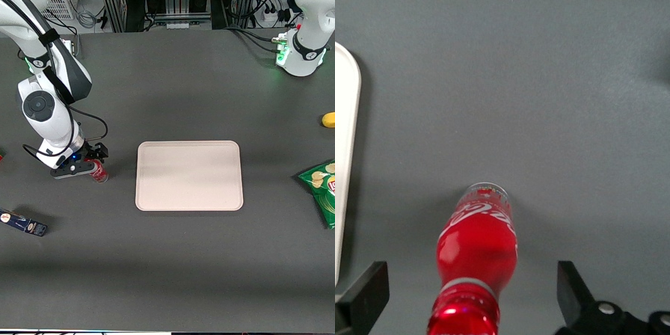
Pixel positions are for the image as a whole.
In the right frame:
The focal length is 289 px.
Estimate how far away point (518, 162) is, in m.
0.287
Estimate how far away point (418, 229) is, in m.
0.297
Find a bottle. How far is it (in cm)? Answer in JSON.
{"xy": [477, 258], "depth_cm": 15.4}
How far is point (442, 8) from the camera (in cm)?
26.8
